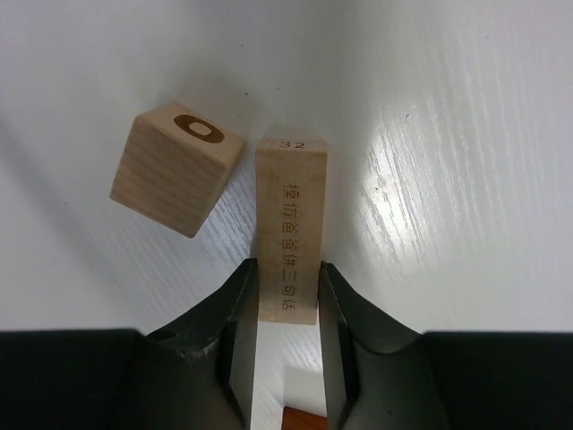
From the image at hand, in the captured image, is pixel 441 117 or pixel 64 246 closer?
pixel 441 117

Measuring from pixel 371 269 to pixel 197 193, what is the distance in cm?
7.9

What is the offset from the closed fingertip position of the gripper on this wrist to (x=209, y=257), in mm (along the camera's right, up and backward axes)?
(-33, 5, 0)

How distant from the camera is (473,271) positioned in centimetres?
14.5

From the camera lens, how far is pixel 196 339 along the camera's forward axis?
2.77 inches

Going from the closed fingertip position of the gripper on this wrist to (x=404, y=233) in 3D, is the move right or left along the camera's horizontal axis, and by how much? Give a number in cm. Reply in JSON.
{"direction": "right", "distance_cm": 4.7}

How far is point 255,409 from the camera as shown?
7.47 inches

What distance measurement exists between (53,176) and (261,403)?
0.15 meters

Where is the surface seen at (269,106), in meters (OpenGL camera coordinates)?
(-0.008, 0.039, -0.121)

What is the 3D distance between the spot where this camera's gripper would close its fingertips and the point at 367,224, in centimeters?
3.9

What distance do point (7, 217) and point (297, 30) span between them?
0.458 ft

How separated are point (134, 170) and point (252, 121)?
0.04 metres

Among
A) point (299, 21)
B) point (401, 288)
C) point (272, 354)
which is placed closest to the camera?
point (299, 21)

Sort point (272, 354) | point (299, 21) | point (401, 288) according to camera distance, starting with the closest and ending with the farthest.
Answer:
1. point (299, 21)
2. point (401, 288)
3. point (272, 354)

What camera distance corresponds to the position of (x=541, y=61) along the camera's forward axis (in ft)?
0.36

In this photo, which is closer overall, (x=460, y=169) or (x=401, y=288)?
(x=460, y=169)

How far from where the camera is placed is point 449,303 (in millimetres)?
152

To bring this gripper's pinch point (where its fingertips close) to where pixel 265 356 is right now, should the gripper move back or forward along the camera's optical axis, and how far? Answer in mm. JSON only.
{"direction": "forward", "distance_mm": 23}

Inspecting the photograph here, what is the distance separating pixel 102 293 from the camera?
0.16 m

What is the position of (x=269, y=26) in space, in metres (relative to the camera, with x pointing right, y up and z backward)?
(-0.008, 0.061, -0.111)

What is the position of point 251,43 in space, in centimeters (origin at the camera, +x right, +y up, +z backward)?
(-1.4, 5.7, -11.3)

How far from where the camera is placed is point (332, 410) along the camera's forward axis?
9.3 centimetres

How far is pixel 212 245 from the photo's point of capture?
14.7cm

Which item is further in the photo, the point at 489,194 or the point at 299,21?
the point at 489,194

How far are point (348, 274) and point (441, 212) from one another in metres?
0.04

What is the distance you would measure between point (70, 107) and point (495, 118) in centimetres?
14.9

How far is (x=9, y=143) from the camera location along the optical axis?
5.22 inches
